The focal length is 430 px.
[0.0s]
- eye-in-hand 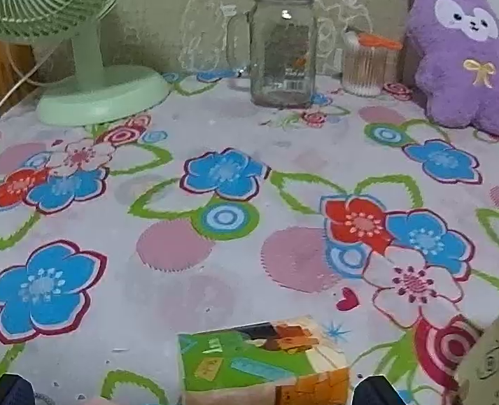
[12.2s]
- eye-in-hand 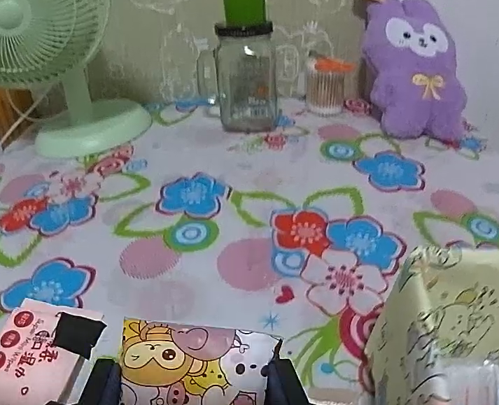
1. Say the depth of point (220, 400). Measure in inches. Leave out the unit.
4
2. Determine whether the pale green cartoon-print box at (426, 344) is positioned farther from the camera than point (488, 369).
no
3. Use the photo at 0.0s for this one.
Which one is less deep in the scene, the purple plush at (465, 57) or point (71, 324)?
point (71, 324)
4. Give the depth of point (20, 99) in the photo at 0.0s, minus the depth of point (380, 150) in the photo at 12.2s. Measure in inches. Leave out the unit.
3
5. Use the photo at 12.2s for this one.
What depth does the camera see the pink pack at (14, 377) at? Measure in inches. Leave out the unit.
5
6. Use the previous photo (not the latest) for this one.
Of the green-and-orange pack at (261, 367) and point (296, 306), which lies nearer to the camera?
green-and-orange pack at (261, 367)
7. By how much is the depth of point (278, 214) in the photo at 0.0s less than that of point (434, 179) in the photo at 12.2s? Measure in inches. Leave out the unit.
5
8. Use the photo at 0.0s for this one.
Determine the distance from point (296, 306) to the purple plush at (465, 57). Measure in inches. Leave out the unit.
15
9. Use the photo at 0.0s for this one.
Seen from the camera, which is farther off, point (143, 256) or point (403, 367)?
point (143, 256)
